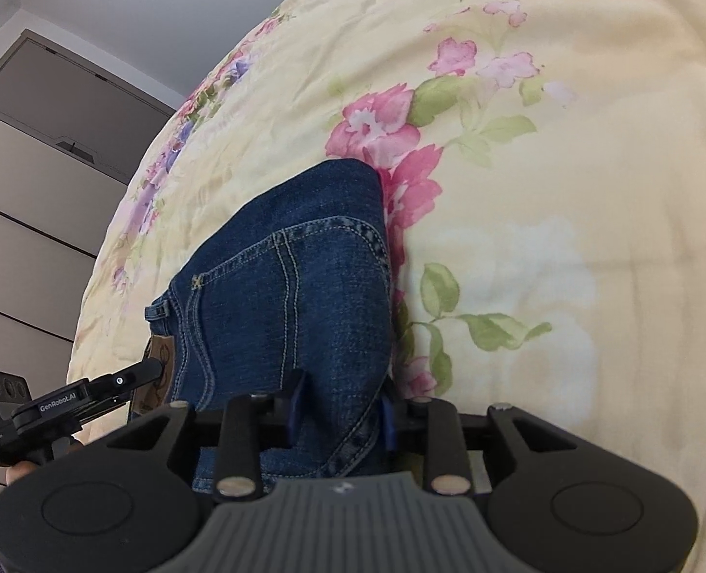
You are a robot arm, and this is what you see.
the spot at pixel (567, 418) camera depth (millimeters): 90
measured depth of the spot at pixel (78, 60) (millimeters): 1688
the spot at pixel (536, 266) depth (from camera) (millimeters): 113
the spot at pixel (443, 375) distance to camera (millimeters): 124
far object the spot at pixel (464, 57) vs the spot at pixel (521, 256): spot at pixel (464, 57)
the spot at pixel (207, 392) z-depth (millimeters): 182
true distance the spot at pixel (207, 392) to the spot at pixel (536, 266) (millimeters): 171
